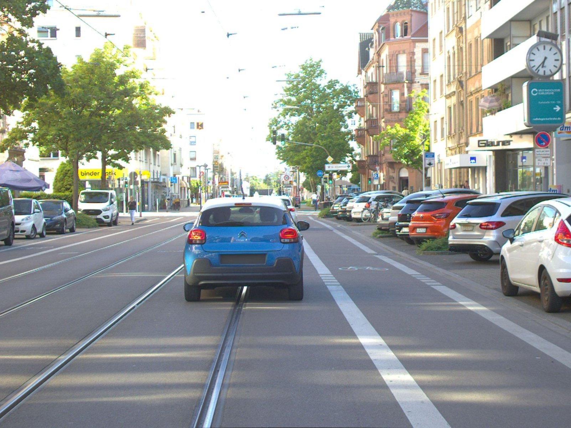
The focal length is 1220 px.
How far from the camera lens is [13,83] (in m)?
36.3

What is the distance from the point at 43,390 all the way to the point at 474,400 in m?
3.27

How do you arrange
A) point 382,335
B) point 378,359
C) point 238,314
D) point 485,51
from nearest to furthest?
point 378,359
point 382,335
point 238,314
point 485,51

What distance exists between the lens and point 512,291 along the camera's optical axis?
725 inches

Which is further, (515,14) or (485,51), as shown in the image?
(485,51)

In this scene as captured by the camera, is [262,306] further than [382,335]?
Yes

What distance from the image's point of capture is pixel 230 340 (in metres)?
12.6

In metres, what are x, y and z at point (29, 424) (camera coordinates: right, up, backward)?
(-1.69, -1.38, -8.06)

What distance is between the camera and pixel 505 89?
6701 centimetres

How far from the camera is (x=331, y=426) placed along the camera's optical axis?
7.92 m

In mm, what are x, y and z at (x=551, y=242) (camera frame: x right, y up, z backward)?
(3437, -363, -15802)

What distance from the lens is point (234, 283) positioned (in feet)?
54.6

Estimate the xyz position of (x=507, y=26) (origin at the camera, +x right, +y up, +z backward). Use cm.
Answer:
(1137, 955, -6265)

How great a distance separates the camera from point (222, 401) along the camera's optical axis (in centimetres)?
883

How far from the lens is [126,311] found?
15.6 m

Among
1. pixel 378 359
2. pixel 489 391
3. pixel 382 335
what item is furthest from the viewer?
pixel 382 335

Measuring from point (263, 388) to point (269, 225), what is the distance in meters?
7.26

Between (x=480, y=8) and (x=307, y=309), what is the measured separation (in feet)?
203

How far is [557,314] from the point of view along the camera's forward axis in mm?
15261

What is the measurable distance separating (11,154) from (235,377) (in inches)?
2448

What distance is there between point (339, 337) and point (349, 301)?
429 cm

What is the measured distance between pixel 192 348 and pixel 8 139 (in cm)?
6052
